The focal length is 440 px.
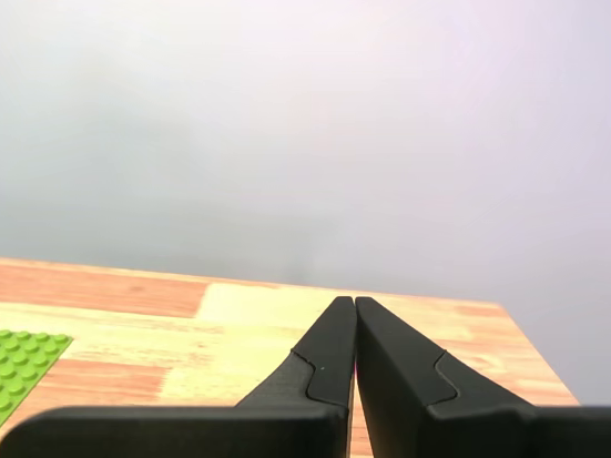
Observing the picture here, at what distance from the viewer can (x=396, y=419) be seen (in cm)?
7.0

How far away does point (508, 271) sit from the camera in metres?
1.087

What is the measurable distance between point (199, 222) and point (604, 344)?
1.129 m

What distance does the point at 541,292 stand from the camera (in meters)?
1.104

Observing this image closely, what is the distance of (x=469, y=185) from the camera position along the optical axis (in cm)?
101.4

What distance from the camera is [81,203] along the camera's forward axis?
3.408 ft

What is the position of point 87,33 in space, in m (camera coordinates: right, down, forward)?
(-0.447, -0.400, 0.910)

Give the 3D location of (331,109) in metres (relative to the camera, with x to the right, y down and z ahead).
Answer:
(0.056, -0.261, 0.960)

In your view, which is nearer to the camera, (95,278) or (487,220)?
(95,278)

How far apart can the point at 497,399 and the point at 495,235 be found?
42.85 inches

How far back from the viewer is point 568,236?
105.1 centimetres

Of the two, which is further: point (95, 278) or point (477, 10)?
point (477, 10)

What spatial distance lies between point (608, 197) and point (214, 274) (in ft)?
3.187

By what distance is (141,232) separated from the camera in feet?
3.495

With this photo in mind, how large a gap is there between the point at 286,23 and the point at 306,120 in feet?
0.648

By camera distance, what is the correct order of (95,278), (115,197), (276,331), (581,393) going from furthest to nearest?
(581,393) → (115,197) → (95,278) → (276,331)

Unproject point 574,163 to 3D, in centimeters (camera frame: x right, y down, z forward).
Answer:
(62.3, -15.2, 98.9)

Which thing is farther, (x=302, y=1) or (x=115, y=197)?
(x=115, y=197)

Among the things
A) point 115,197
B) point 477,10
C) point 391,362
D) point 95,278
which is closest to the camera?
point 391,362

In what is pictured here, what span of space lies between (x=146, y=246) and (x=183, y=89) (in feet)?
1.271

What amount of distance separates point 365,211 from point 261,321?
63.1 centimetres

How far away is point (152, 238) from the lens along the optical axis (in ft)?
3.514

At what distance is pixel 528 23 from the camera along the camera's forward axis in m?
0.890
